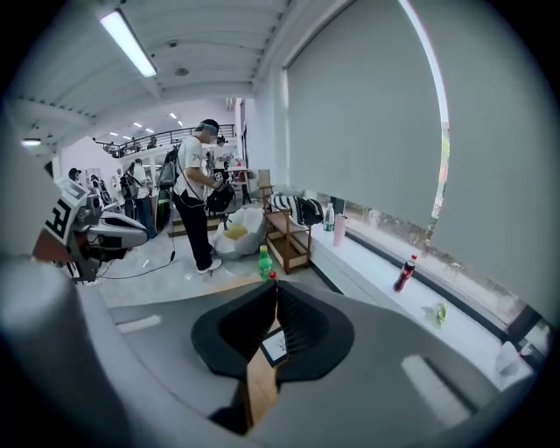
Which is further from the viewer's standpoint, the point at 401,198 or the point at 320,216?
the point at 320,216

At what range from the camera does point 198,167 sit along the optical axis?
105.2 cm

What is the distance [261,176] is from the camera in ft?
8.423

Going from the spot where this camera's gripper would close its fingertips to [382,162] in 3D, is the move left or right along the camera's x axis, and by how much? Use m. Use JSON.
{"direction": "right", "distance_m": 0.652}

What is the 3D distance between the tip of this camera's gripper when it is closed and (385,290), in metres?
0.868

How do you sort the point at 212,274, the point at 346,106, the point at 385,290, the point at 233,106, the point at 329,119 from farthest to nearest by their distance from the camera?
the point at 233,106 > the point at 212,274 > the point at 329,119 > the point at 346,106 > the point at 385,290

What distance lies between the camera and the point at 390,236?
3.015 feet

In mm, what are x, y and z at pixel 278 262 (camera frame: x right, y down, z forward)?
(-20, 490, 1507)

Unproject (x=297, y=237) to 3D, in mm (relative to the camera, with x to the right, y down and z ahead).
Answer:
(210, 209, 1570)

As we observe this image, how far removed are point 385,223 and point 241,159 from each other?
21.615 feet

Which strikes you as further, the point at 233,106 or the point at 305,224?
the point at 233,106

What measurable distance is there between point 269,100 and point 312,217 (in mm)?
1905

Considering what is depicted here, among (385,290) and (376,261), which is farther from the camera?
(376,261)

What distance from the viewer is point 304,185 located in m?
1.605

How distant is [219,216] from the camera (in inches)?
102.96

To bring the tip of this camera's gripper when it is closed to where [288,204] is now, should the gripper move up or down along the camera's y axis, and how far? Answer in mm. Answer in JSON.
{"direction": "up", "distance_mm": 182}

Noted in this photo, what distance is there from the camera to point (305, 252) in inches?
55.37

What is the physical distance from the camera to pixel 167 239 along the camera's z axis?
6.502 feet

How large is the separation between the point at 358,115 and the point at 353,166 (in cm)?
38.3

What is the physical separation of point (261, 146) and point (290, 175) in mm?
1010

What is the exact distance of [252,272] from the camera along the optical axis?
55.73 inches

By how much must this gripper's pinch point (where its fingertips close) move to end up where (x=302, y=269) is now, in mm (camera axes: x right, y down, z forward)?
(245, 479, 1275)

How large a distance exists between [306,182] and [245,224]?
104.5cm

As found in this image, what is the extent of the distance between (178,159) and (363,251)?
5.969 feet

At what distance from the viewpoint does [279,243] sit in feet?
5.890

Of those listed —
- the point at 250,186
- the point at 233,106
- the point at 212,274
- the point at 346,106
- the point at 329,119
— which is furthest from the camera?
the point at 233,106

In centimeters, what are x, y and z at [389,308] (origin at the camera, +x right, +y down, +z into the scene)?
(62.1, 50.2, 54.1)
